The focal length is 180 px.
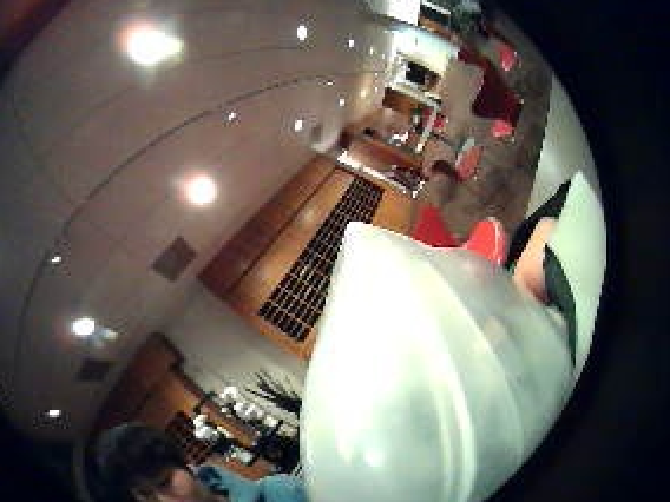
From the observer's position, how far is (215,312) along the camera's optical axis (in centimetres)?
244.7

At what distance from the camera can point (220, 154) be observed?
168.5 centimetres

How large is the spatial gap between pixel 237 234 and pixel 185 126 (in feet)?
6.730

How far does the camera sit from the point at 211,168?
167.9 cm

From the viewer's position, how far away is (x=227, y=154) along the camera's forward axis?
1.784m

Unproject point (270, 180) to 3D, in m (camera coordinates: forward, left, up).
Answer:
(2.887, 1.082, 1.244)

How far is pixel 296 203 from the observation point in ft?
11.037

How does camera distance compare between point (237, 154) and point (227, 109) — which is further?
point (237, 154)

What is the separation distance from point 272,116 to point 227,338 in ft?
11.157

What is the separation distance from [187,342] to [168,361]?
1.536 ft

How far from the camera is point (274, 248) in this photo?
297.1 centimetres

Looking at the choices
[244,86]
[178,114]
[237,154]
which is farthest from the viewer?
[237,154]

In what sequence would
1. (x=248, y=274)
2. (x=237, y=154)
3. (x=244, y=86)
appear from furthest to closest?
(x=248, y=274)
(x=237, y=154)
(x=244, y=86)

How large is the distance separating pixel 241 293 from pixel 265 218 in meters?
1.418

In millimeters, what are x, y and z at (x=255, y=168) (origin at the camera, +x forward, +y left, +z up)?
(2401, 1137, 1259)

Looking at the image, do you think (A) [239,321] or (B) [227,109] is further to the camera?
(A) [239,321]

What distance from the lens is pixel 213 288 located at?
2493mm

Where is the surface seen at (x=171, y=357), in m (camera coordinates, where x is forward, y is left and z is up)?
(1.723, 2.300, -1.644)

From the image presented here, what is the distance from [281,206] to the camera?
3280mm

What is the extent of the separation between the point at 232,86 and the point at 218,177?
3.692 feet

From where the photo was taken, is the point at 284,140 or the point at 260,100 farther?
the point at 284,140

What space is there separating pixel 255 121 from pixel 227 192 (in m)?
1.040

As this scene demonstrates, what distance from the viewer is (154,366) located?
1554 mm
